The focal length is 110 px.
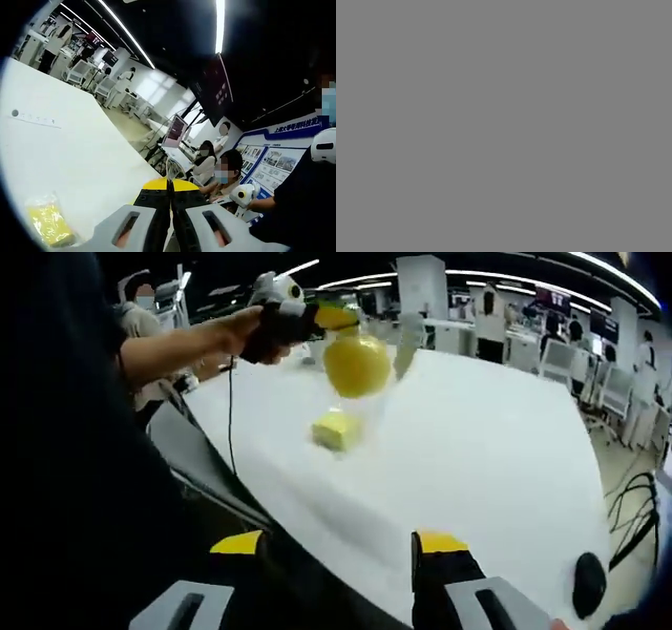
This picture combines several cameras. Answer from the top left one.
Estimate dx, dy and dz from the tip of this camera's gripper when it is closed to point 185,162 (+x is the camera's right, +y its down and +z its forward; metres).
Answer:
(0.114, 0.222, 0.674)

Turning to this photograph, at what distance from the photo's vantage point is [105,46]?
463.0 cm

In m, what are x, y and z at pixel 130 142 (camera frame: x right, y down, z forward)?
(-0.924, 0.394, 2.455)

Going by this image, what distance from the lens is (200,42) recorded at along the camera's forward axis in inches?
77.62

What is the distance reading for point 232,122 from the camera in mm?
4100

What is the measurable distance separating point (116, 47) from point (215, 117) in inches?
278.05

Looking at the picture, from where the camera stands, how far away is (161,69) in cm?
516.9

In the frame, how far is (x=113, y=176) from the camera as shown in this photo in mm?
343

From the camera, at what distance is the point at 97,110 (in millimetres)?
697

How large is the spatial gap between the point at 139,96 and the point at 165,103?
4.032 ft

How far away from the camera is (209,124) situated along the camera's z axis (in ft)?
14.644

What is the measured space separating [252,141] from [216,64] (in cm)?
294.3

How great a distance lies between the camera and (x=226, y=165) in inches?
23.77

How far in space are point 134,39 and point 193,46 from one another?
2387 millimetres

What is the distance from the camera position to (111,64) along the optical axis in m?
2.800

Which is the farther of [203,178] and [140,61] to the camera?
[140,61]

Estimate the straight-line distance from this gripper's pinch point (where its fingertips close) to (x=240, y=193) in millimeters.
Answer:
278

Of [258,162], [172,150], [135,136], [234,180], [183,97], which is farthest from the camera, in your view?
[183,97]

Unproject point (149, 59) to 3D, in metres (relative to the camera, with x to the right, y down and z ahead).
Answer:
(-0.963, -3.075, 4.426)

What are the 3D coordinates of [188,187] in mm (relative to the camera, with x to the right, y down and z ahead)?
(15, 51, 82)

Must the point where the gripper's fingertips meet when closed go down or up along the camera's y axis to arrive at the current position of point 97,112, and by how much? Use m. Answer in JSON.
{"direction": "up", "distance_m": 0.149}

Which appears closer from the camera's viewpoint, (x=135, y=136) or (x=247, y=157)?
(x=247, y=157)

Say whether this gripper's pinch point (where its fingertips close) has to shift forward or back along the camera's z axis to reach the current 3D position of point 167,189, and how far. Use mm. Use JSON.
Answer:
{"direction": "back", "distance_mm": 39}

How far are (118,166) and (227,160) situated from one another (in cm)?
61.1

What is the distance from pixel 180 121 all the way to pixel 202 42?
2.286 metres

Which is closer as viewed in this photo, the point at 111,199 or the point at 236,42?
the point at 111,199

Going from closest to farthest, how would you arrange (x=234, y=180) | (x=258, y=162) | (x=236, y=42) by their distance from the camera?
1. (x=234, y=180)
2. (x=236, y=42)
3. (x=258, y=162)
